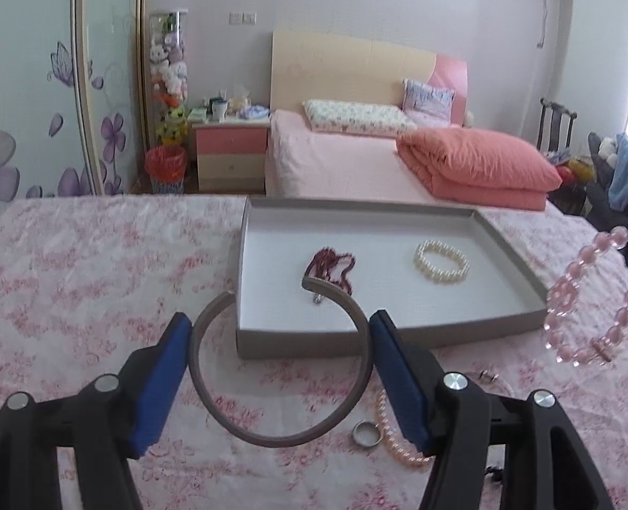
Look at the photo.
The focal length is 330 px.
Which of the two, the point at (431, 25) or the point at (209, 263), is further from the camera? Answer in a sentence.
Comparing the point at (209, 263) and the point at (431, 25), the more distant object is the point at (431, 25).
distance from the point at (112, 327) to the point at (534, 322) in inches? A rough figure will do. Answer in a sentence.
Measured in 3D, the distance from the point at (112, 327) to the point at (534, 322) is 16 inches.
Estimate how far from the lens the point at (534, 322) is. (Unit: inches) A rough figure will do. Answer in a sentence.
Seen from the camera, the point at (534, 322) lies at a depth of 11 inches.
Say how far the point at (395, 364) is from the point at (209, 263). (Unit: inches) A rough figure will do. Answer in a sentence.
The straight-line distance between the point at (395, 364) and the point at (209, 263) is 11 inches.
